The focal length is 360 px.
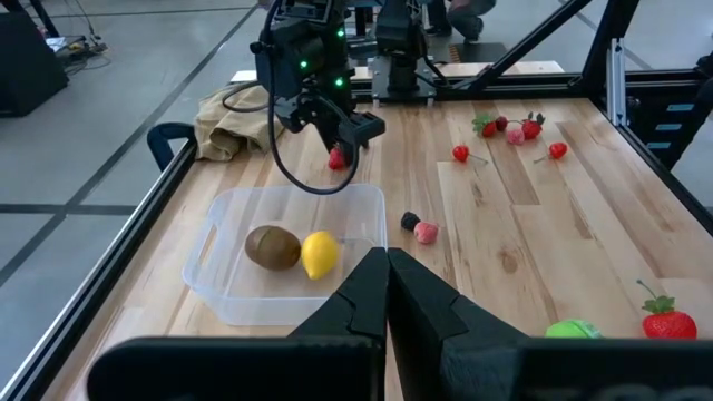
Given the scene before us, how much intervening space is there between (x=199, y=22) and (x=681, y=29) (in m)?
4.58

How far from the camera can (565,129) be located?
24.75 inches

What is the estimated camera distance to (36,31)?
276.5 centimetres

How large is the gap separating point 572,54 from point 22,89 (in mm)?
4013

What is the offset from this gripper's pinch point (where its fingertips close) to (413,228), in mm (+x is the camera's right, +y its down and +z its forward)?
(60, 13, 352)

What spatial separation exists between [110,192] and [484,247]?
7.026 ft

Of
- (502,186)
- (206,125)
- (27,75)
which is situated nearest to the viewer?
(502,186)

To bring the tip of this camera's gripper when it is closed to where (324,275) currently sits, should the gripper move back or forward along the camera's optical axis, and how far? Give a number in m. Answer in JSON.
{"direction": "forward", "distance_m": 0.310}

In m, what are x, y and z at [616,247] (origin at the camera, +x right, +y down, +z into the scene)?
(0.310, 0.053, 0.430)

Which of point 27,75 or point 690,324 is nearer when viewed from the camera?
point 690,324

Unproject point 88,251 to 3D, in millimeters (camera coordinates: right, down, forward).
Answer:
(-1242, 217, 1639)

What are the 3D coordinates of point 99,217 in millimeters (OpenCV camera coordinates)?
(-1310, 70, 1804)

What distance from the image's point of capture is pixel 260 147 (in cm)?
62.1

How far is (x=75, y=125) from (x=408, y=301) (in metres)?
3.24

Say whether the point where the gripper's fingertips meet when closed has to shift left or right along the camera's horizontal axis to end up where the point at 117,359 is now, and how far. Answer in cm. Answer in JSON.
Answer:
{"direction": "left", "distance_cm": 3.3}

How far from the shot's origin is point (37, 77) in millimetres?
2759

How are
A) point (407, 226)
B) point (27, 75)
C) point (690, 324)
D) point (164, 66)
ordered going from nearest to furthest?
point (690, 324) < point (407, 226) < point (27, 75) < point (164, 66)

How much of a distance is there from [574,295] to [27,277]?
203.9 centimetres

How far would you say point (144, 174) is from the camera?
2.05 m

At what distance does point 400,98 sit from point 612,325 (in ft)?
1.69

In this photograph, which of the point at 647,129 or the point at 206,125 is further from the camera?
the point at 647,129

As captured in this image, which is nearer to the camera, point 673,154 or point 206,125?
point 206,125

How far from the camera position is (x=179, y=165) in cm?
57.3

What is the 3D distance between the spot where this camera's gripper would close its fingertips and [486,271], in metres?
0.34

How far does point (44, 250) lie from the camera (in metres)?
1.66

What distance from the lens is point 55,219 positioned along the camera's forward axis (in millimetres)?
1810

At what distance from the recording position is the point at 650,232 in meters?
0.45
